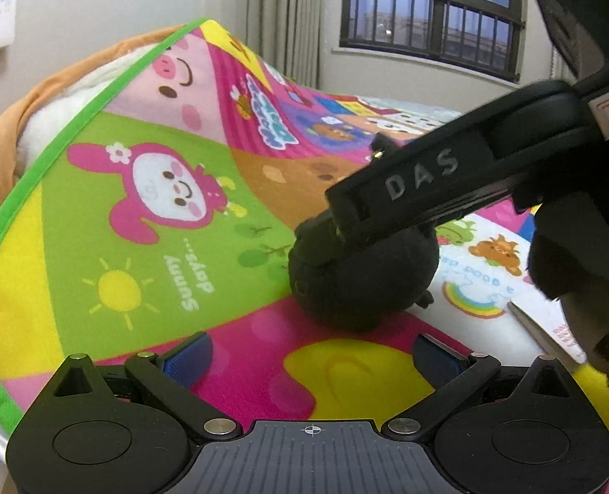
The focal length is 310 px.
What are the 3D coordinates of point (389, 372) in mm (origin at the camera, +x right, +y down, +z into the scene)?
(47, 70, 161)

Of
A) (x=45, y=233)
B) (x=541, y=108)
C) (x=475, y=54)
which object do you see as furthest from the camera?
(x=475, y=54)

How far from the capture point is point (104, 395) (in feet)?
0.202

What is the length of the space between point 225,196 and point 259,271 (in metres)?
0.079

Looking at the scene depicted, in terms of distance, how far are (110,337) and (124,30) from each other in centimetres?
95.2

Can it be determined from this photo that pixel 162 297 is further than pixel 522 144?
Yes

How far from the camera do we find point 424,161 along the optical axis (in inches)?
3.22

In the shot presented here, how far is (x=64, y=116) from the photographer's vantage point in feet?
0.653

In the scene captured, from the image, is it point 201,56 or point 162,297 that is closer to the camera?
point 162,297

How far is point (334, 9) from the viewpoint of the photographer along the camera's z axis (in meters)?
1.654

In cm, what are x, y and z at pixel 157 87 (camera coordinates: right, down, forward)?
(-13.8, -15.0, 24.1)

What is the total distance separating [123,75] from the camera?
0.700 ft

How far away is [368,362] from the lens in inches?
6.58

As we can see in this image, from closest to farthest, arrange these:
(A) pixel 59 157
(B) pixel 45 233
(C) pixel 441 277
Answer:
(B) pixel 45 233 → (A) pixel 59 157 → (C) pixel 441 277

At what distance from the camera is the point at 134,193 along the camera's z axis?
178mm

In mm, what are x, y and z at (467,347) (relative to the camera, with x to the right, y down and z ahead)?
(104, 63, 173)

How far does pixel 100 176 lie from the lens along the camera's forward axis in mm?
163

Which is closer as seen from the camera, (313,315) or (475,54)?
(313,315)

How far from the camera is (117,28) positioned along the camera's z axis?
59.8 cm

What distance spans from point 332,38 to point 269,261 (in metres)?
2.114

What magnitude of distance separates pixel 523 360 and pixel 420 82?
86.31 inches

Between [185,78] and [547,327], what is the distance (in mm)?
407

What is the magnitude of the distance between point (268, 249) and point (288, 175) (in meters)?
0.152
